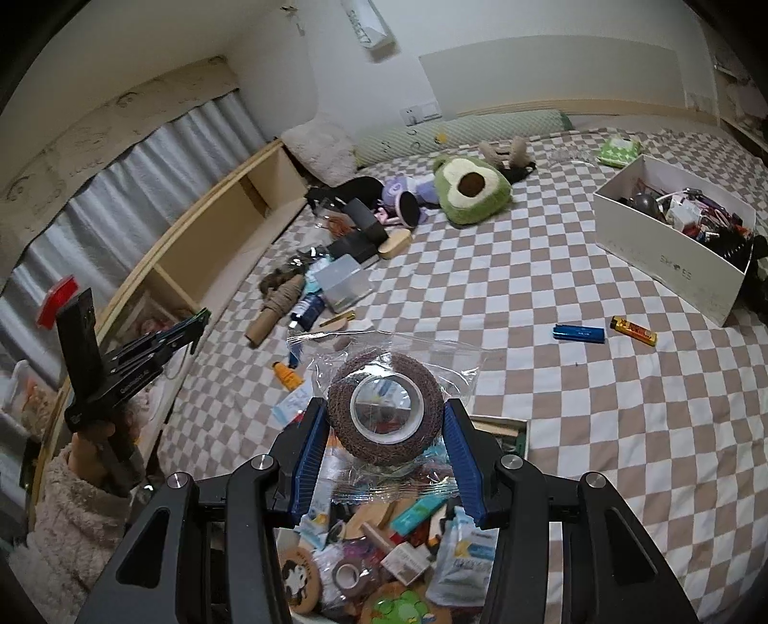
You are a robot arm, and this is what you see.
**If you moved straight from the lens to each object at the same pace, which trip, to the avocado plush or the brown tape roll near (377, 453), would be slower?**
the avocado plush

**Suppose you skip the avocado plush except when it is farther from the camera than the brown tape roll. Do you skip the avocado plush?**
no

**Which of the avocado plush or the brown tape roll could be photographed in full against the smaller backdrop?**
the brown tape roll

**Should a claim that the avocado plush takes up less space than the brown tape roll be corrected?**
yes

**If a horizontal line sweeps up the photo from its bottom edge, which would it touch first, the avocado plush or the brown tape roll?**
the brown tape roll

